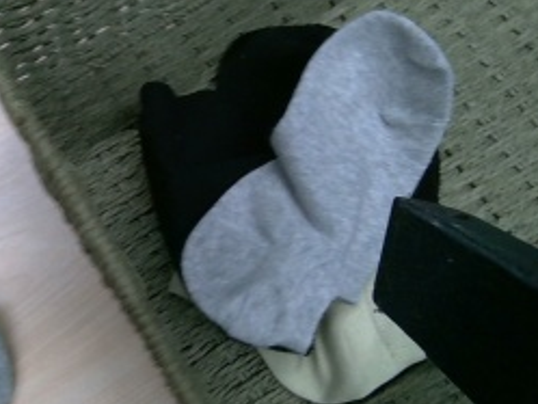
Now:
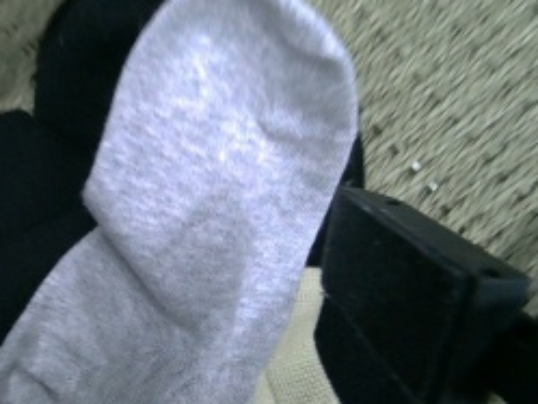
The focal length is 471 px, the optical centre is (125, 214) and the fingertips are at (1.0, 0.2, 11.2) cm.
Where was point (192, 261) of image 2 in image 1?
[334, 185]
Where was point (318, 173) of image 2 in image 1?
[418, 149]
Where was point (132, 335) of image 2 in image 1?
[291, 225]
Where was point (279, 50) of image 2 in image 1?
[403, 68]
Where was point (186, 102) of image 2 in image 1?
[341, 90]
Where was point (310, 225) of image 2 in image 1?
[408, 185]
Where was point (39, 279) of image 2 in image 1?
[223, 190]
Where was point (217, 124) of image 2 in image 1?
[355, 108]
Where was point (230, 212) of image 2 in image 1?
[359, 162]
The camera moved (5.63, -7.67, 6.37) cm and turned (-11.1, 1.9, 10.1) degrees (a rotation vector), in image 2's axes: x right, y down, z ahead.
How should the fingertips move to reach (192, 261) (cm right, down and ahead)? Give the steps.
Match in image 1: (334, 185)
Lens distortion: small
Without the rotation = (334, 185) rotated by (11.1, -1.9, -10.1) degrees = (307, 56)
Disparity in y = 56 - 261 = -205 px
Pixels from centre = 56 - 214 = -158 px
Depth = (focal length * move down - pixels from centre * move ahead) / disparity = (471 * (-7.67) - (-158) * 6.37) / (-205) = (-3612.57 - (-1006.46)) / (-205) = -2606.11 / (-205) = 12.7 cm
Right of the camera = (x - centre x) * depth / focal length = (192 - 125) * 12.7 / 471 = 1.8 cm
Down from the camera = (y - centre y) * depth / focal length = (261 - 214) * 12.7 / 471 = 1.3 cm
From the fingertips = (right, down, depth) - fingertips = (1.8, 1.3, 12.7) - (1.0, 0.2, 11.2) = (0.8, 1.1, 1.5) cm
Between the fingers? maybe
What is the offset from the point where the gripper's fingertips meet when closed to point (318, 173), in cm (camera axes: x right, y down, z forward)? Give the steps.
Match in image 1: (418, 149)
Lens distortion: small
Without the rotation = (418, 149) rotated by (11.1, -1.9, -10.1) degrees = (388, 3)
Disparity in y = 3 - 173 = -170 px
Pixels from centre = 3 - 214 = -211 px
Depth = (focal length * move down - pixels from centre * move ahead) / disparity = (471 * (-7.67) - (-211) * 6.37) / (-170) = (-3612.57 - (-1344.07)) / (-170) = -2268.5 / (-170) = 13.3 cm
Right of the camera = (x - centre x) * depth / focal length = (318 - 125) * 13.3 / 471 = 5.4 cm
Down from the camera = (y - centre y) * depth / focal length = (173 - 214) * 13.3 / 471 = -1.2 cm
From the fingertips = (right, down, depth) - fingertips = (5.4, -1.2, 13.3) - (1.0, 0.2, 11.2) = (4.4, -1.4, 2.1) cm
Between the fingers? no
